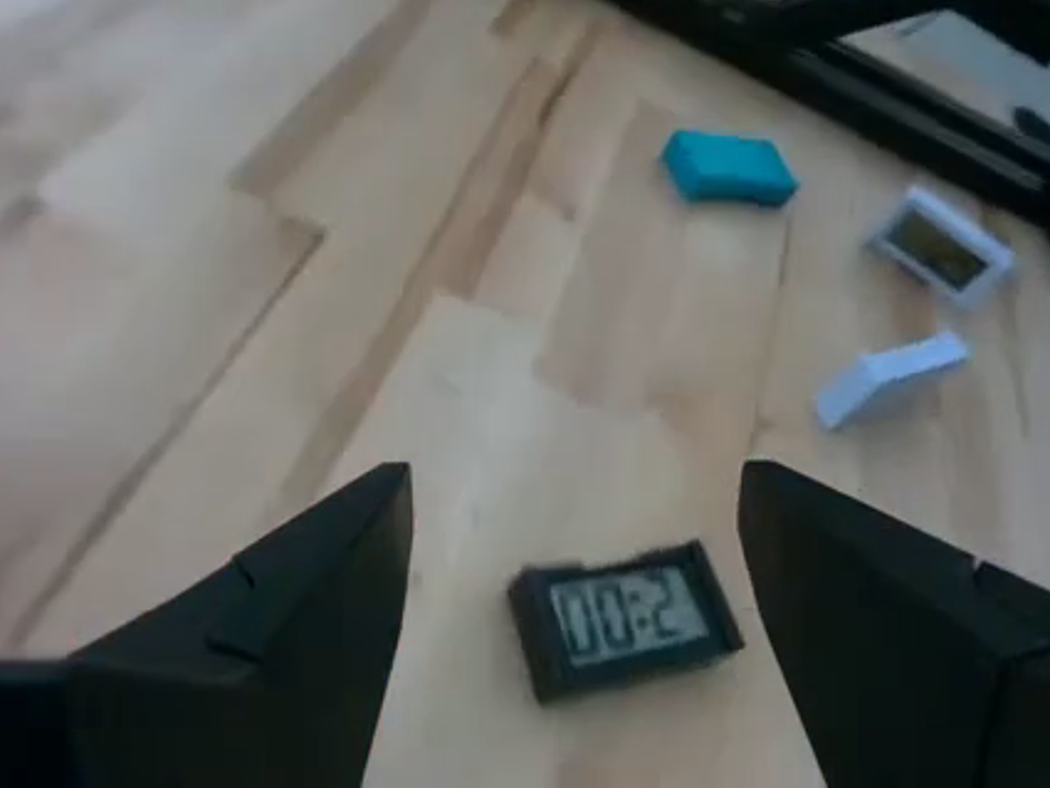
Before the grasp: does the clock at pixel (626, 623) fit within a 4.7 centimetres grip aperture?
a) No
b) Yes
b
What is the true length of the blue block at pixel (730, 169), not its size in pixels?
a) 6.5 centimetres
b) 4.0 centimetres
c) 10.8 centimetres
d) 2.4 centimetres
a
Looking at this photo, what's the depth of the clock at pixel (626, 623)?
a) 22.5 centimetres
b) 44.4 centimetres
a
